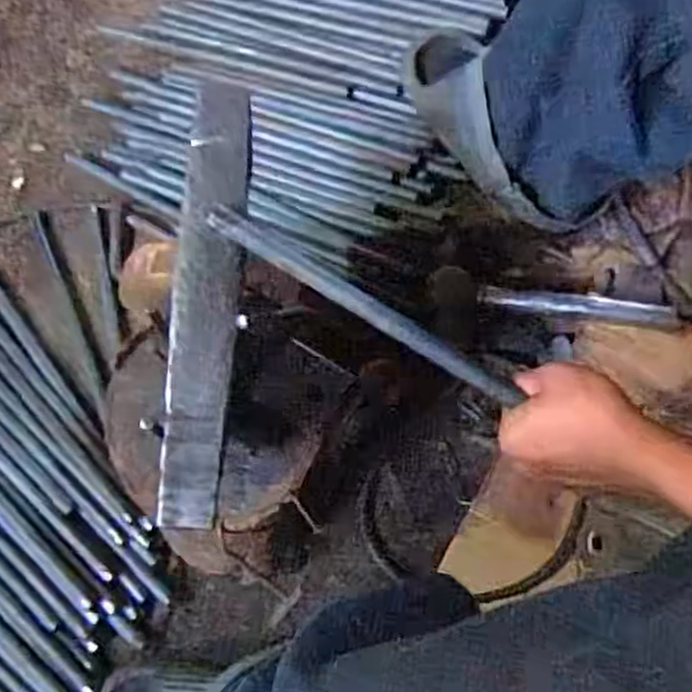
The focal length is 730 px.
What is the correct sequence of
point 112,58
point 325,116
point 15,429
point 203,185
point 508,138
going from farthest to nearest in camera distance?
point 112,58 → point 325,116 → point 15,429 → point 508,138 → point 203,185

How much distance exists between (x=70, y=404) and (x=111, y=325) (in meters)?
0.100

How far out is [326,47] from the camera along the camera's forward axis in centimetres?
87.0

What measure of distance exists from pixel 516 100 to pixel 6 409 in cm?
61.3

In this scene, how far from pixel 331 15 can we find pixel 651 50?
48.6 cm

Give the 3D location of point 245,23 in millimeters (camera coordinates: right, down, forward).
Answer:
(-123, -397, 898)

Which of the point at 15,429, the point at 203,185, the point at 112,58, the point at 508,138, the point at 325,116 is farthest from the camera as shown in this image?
the point at 112,58

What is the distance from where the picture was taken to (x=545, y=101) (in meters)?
0.609

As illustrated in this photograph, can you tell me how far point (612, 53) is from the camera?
514mm

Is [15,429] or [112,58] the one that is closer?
[15,429]

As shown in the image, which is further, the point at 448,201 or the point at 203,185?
the point at 448,201

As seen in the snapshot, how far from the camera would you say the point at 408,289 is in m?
0.815

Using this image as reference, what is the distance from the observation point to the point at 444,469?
0.769m

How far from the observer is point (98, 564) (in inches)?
28.34

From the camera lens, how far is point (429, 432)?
78.1 cm

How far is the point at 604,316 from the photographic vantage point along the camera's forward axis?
2.497 feet

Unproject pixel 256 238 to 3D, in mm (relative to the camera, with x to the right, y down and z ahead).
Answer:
(-59, -71, 478)

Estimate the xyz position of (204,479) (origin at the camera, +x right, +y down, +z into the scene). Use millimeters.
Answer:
(-86, 82, 446)

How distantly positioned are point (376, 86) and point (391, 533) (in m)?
0.510

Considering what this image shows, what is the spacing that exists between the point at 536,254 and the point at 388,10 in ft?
1.115

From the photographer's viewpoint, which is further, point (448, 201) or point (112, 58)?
point (112, 58)

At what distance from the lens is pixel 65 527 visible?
74.0 centimetres

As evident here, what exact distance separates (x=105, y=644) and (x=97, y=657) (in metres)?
0.014
